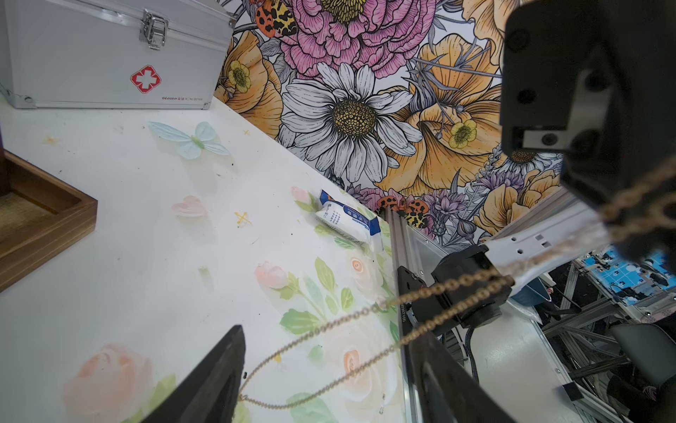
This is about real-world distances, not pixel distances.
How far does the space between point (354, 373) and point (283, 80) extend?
0.552 m

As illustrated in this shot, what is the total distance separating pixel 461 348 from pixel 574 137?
17.53 inches

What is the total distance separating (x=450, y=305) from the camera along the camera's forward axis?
1.026 ft

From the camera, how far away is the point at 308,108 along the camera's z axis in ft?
1.891

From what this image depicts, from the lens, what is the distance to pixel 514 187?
1.910 ft

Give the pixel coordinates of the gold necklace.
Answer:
(439, 287)

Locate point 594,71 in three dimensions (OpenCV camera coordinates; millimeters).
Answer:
(89, -42, 79)

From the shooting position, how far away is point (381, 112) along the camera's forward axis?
0.553 m

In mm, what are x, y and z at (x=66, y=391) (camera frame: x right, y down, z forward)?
(-171, 114, 154)

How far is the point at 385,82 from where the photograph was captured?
52.4 cm

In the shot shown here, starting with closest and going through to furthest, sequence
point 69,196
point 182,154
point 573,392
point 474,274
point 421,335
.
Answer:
point 421,335 < point 69,196 < point 474,274 < point 182,154 < point 573,392

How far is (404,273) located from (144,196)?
42.5 centimetres

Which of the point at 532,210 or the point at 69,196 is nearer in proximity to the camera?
the point at 69,196

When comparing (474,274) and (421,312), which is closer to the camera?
(474,274)

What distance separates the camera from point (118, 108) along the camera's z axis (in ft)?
1.108

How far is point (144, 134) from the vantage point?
1.095ft

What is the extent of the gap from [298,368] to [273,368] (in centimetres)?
2.7

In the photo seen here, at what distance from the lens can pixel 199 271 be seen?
0.252 m
